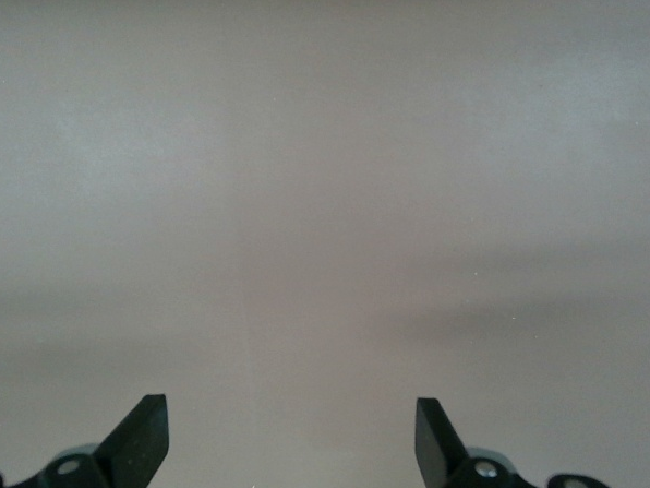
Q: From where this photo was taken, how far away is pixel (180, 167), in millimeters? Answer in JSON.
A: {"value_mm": 523}
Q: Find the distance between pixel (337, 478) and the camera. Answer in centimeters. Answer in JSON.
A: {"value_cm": 58.2}
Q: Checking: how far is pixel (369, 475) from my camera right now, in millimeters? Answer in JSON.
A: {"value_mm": 582}
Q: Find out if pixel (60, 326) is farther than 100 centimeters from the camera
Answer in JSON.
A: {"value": false}
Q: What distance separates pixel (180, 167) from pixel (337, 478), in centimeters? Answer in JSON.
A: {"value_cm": 47.1}
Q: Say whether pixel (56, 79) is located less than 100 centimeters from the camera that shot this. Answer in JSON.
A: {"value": true}
